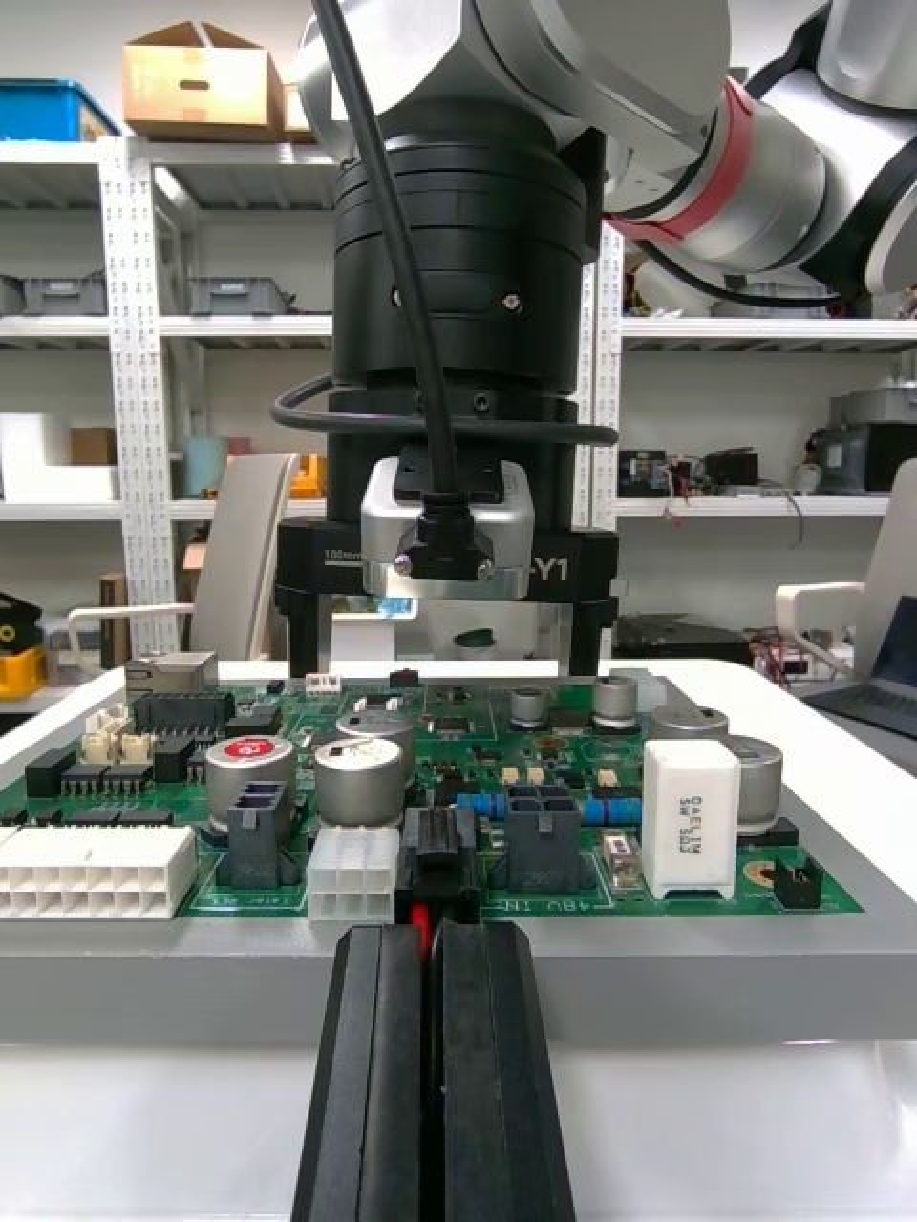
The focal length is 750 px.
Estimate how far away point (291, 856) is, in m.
0.142
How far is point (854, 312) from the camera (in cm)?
263.8
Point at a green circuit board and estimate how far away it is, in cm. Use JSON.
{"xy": [478, 736], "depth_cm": 21.4}
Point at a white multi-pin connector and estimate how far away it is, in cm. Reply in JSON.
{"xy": [33, 871], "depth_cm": 12.4}
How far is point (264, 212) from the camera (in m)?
2.647
